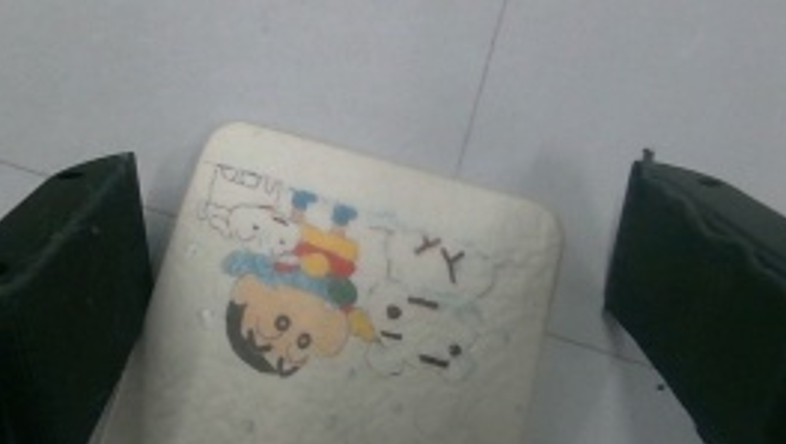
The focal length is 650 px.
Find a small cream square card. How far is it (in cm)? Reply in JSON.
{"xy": [337, 356], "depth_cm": 9.4}
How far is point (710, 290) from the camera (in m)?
0.073
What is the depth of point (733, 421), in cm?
7.1
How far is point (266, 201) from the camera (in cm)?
9.9
